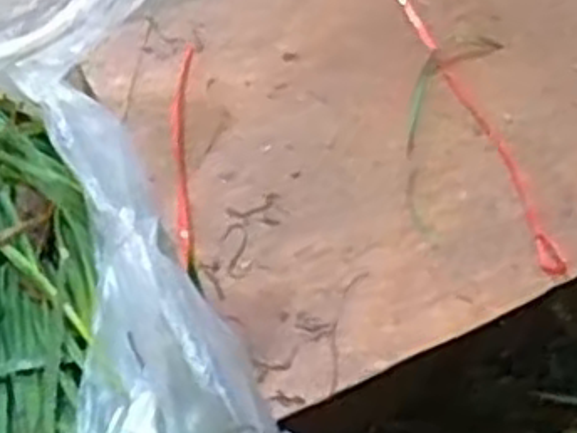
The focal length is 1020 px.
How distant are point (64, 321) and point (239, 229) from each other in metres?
0.171

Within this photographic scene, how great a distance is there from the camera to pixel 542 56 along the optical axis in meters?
0.734

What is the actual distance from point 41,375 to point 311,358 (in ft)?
0.570

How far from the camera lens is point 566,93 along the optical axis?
0.719 meters

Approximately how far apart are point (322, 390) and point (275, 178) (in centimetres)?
15.0

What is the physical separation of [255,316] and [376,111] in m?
0.171

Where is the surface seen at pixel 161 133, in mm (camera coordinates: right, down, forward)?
(-87, -57, 701)

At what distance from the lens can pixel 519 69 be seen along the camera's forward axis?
2.371 feet

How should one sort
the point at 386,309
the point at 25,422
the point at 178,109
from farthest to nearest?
the point at 178,109 > the point at 386,309 > the point at 25,422

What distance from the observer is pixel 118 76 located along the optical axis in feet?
2.412

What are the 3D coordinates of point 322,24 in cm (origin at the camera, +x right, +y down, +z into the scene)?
(2.5, -14.1, 74.8)

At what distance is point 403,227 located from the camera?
675 millimetres

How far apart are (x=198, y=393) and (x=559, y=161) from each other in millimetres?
340

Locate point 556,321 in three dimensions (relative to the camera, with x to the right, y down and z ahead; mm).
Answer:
(223, 87, 876)

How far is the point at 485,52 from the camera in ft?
2.410

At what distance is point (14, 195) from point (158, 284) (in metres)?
0.141

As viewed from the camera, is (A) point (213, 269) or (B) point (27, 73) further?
(A) point (213, 269)

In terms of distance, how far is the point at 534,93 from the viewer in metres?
0.716

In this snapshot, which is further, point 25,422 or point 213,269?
point 213,269

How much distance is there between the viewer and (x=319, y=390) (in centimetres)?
61.6

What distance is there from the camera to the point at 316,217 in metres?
0.675

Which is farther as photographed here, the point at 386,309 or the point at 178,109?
the point at 178,109

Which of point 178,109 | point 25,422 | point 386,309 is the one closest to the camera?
point 25,422
